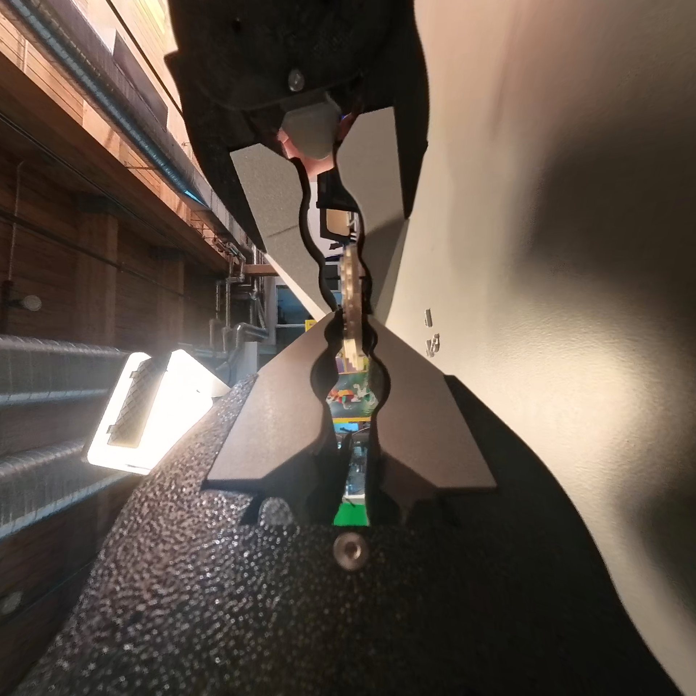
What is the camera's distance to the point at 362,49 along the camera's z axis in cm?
10.0

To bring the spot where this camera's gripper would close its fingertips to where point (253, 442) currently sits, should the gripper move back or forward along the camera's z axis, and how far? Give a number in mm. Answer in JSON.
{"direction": "back", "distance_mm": 79}

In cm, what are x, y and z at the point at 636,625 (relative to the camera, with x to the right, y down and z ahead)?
(6.9, 6.6, 6.9)

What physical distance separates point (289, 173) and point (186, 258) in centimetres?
519.1

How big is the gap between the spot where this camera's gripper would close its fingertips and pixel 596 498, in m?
0.114

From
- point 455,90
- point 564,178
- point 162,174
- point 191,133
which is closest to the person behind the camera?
point 564,178

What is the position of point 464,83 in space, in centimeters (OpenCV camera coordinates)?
(6.4, -14.4, 15.9)

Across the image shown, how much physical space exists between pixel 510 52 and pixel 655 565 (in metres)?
0.174

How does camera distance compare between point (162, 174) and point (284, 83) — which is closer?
point (284, 83)

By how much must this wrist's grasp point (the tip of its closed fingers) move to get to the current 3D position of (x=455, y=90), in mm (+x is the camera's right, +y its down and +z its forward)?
(63, -137, 21)

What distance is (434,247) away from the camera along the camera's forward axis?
0.219m

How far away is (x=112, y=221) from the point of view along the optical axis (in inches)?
116.92

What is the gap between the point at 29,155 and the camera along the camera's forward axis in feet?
7.733

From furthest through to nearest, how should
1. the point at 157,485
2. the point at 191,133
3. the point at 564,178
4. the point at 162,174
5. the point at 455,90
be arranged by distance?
the point at 162,174
the point at 455,90
the point at 191,133
the point at 564,178
the point at 157,485

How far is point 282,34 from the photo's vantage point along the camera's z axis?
9.8 centimetres

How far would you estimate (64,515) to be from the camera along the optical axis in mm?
2627

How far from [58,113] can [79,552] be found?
11.886ft

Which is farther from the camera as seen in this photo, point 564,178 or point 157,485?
point 564,178

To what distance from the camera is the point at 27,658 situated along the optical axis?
2.145 m

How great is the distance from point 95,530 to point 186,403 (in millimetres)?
3274

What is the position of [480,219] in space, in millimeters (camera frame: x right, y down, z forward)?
(66, -64, 145)

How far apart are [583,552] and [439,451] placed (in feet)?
0.098

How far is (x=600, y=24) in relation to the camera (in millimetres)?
76

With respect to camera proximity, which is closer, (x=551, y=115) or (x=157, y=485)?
(x=157, y=485)

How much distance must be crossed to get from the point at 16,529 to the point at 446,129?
2.763 meters

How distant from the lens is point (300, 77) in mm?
103

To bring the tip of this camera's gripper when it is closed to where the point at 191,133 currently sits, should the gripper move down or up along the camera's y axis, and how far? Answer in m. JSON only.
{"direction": "up", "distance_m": 0.068}
